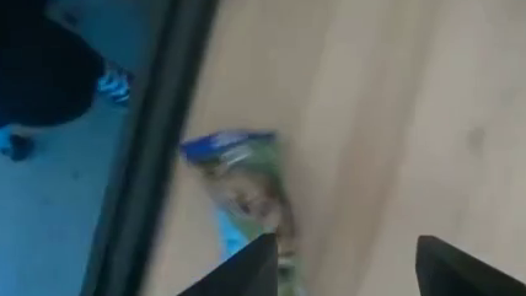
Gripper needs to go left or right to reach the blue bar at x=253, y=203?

left

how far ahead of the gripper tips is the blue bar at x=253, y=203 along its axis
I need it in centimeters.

roughly 5.4 cm

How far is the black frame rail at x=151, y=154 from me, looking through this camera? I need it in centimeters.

roughly 17.4 cm

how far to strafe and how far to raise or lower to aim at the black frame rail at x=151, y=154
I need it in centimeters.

left 8.3 cm, up 0.9 cm

